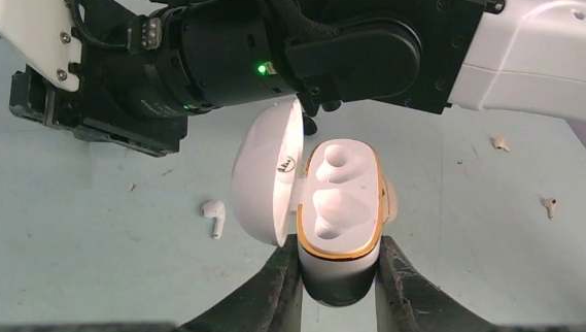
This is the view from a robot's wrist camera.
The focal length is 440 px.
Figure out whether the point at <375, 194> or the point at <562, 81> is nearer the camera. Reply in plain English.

I'd say the point at <375, 194>.

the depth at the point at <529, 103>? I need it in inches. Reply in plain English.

It's roughly 7.8 in from the lens.

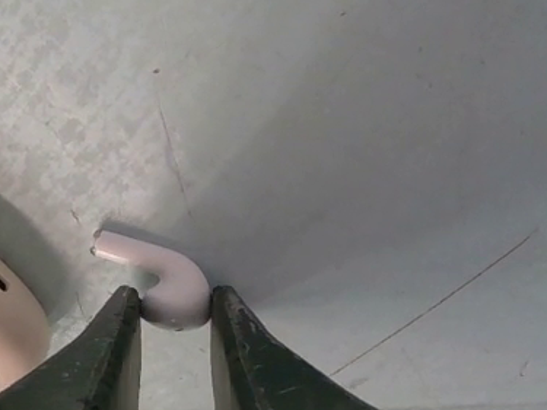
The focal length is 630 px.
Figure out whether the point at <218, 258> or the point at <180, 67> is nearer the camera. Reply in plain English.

I'd say the point at <180, 67>.

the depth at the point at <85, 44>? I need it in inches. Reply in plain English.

It's roughly 4.7 in from the lens.

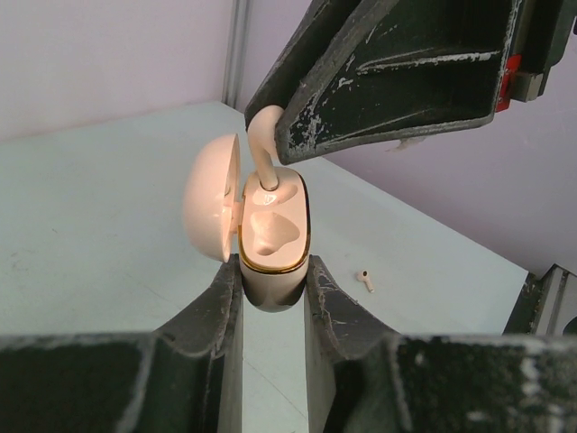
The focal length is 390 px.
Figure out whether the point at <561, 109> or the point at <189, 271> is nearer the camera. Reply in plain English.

I'd say the point at <189, 271>.

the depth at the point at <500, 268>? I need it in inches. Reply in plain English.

It's roughly 22.8 in from the lens.

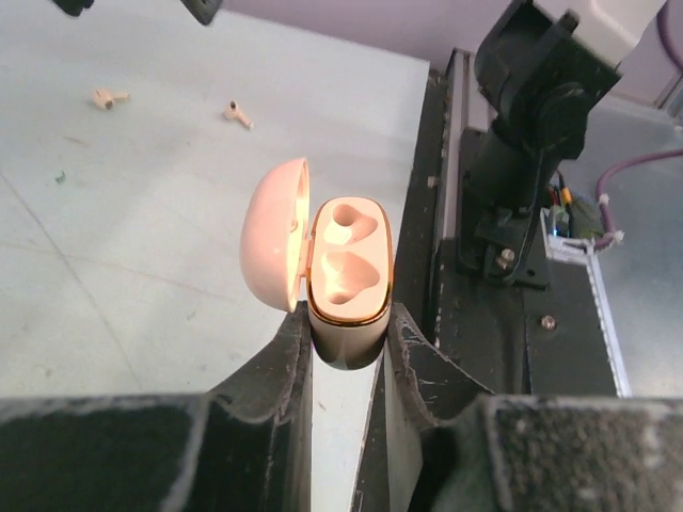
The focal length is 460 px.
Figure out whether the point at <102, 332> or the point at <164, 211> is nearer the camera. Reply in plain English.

I'd say the point at <102, 332>.

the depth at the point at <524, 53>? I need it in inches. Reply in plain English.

It's roughly 11.3 in from the lens.

